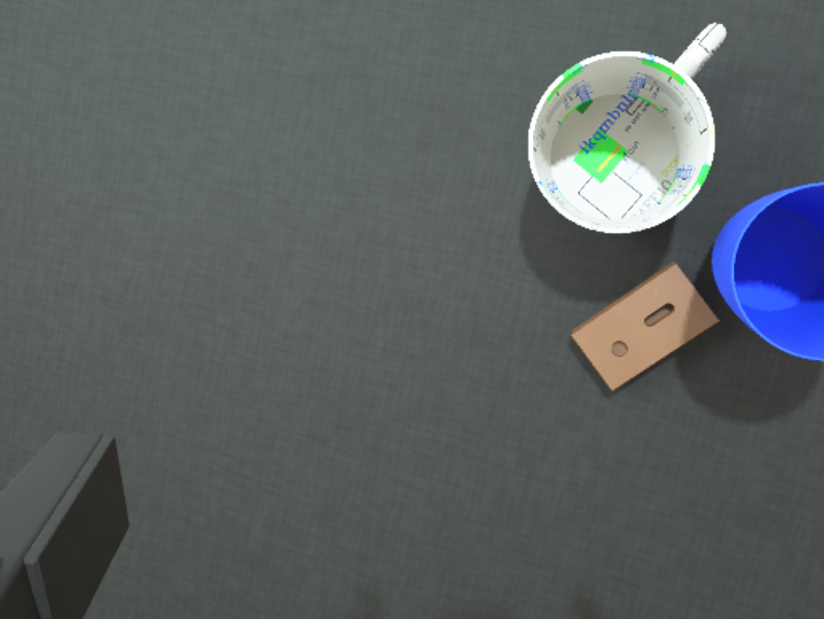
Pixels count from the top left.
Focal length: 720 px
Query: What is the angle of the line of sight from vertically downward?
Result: About 16 deg.
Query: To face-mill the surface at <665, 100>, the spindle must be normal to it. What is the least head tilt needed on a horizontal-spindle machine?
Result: About 5 deg.
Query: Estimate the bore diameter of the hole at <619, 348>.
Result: About 0.9 cm.
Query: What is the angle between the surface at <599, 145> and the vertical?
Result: About 90 deg.
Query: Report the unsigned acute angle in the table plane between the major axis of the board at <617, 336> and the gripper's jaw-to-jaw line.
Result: About 39 deg.
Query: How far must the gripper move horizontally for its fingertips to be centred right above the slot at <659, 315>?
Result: About 5.4 cm.
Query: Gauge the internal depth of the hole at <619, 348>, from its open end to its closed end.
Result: About 0.4 cm.
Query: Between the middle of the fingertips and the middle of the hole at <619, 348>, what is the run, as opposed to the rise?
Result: About 4.5 cm.
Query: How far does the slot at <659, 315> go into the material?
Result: About 0.9 cm.
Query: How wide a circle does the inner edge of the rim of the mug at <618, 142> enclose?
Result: About 7.9 cm.
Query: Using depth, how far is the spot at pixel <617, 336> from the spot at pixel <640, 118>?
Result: About 12.2 cm.
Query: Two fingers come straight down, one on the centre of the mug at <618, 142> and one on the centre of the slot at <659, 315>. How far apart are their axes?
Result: About 9.0 cm.
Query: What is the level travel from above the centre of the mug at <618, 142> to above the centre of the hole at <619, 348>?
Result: About 10.6 cm.
